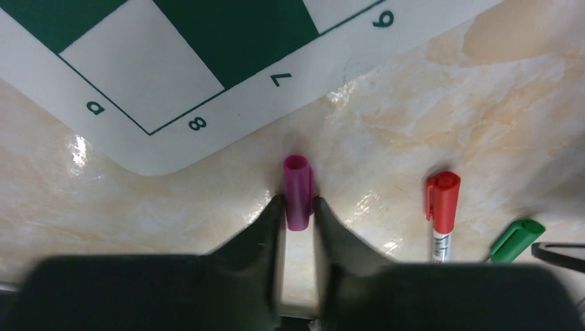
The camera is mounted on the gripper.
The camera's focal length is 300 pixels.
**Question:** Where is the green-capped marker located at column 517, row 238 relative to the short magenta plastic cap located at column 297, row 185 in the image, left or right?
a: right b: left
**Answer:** a

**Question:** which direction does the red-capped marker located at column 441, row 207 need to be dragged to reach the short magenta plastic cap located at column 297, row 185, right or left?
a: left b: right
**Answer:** a

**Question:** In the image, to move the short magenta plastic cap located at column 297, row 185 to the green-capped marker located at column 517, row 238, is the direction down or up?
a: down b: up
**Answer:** a

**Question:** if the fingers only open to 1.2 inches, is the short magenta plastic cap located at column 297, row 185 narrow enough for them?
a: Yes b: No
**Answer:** a

